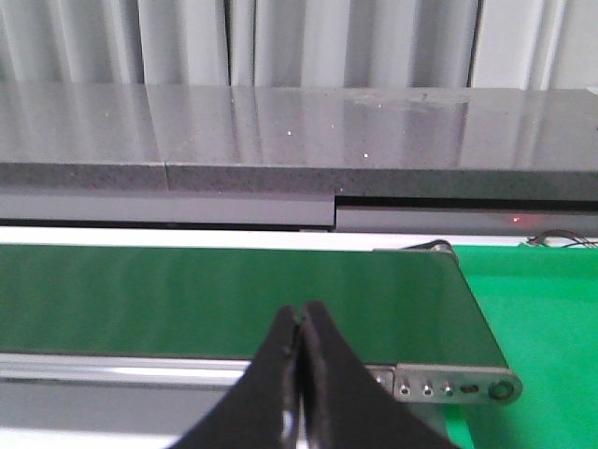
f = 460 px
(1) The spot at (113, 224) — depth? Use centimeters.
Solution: It's roughly 66.0 centimeters from the lens.
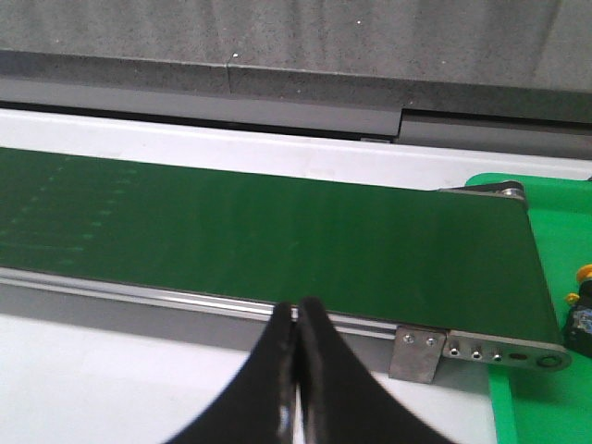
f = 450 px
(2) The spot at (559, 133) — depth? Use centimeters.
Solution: It's roughly 56.0 centimeters from the lens.
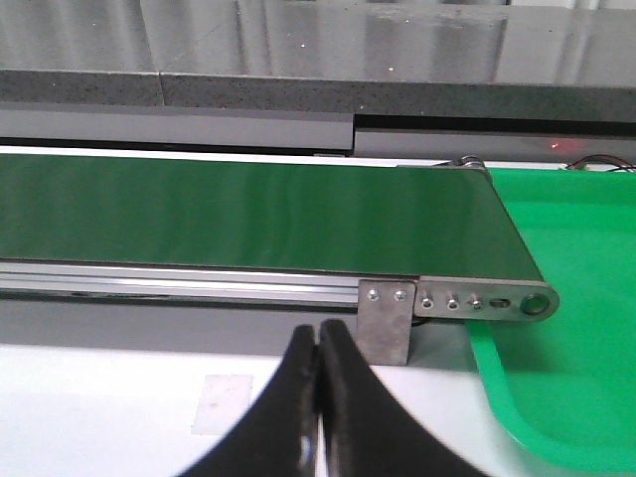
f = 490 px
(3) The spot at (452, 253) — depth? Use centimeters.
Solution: It's roughly 30.9 centimeters from the lens.
